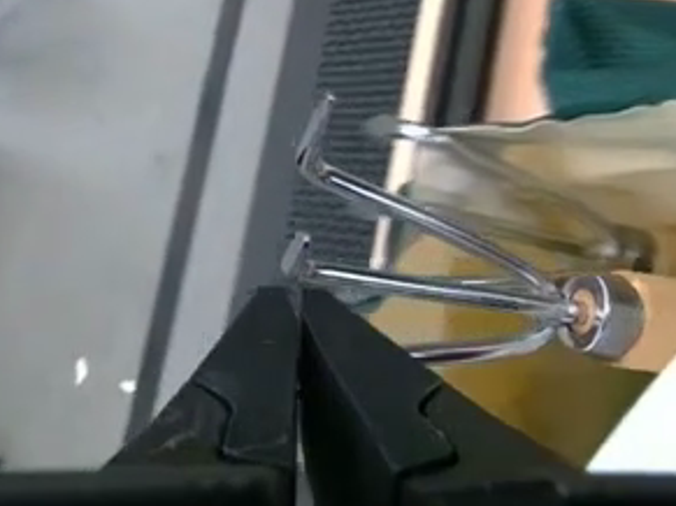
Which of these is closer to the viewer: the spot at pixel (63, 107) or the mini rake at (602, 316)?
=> The mini rake at (602, 316).
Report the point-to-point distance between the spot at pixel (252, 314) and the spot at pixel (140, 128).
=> 1.75 metres.
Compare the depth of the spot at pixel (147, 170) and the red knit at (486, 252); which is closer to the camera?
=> Not in view.
